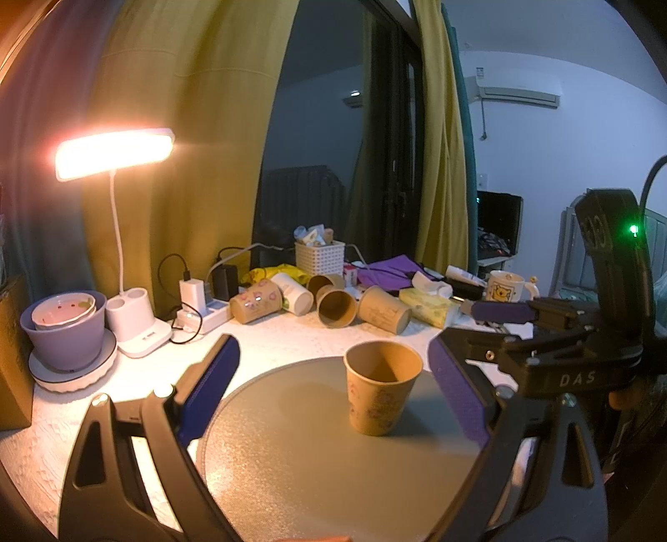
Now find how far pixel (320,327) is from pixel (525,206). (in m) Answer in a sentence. The distance from pixel (525,206) to pixel (320,327) is 2.236m.
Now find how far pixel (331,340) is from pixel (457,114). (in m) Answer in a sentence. The distance from pixel (457,114) to pixel (331,340) is 1.387m.
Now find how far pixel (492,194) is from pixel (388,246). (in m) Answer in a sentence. The distance from pixel (388,246) to pixel (492,194) is 1.232m.
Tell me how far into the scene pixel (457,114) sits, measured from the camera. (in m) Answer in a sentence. In this image, the depth of pixel (457,114) is roughly 1.105m.
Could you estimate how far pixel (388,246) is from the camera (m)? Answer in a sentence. As far as I can tell, pixel (388,246) is 1.318m from the camera.
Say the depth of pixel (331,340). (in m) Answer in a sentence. As far as I can tell, pixel (331,340) is 0.434m from the camera.
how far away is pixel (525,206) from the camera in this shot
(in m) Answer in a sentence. The distance from the camera to pixel (525,206) is 1.724m.
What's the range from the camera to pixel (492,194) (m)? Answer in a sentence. From the viewpoint of this photo, pixel (492,194) is 1.750m away.
